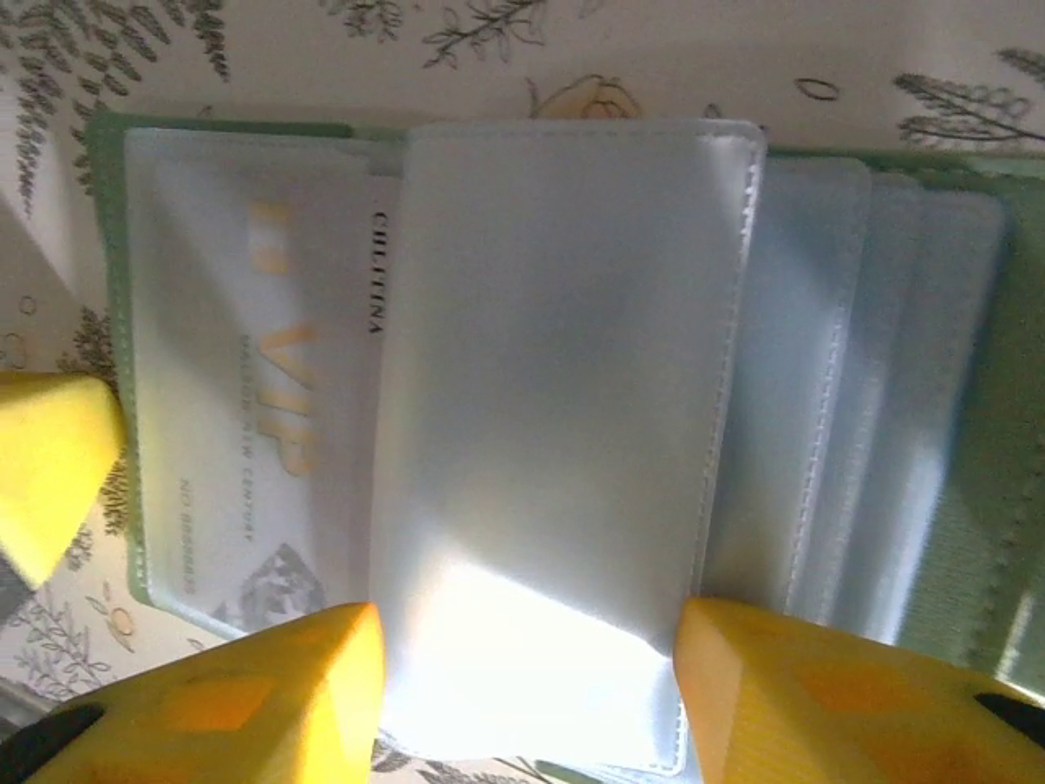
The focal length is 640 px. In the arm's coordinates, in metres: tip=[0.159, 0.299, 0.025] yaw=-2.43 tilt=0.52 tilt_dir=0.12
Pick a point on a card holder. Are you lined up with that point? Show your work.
Card holder: pixel (980, 490)
Where the gripper would land: (540, 628)
Offset right in the image ≈ 0.055 m
Offset up in the image ≈ 0.024 m
Image right, in the arm's axes = (cos(yaw), sin(yaw)) = (cos(-2.43), sin(-2.43)) = (-0.757, -0.653)
Image up, in the arm's axes = (-sin(yaw), cos(yaw)) = (0.653, -0.757)
Move = offset right × image right + offset up × image up = 0.055 × (-0.757, -0.653) + 0.024 × (0.653, -0.757) = (-0.026, -0.054) m
New position = tip + move = (0.159, 0.299) + (-0.026, -0.054) = (0.133, 0.245) m
Length of the move = √((-0.026)² + (-0.054)²) = 0.060 m
Lined up (within 0.02 m)? 0.060 ≥ 0.02, so no
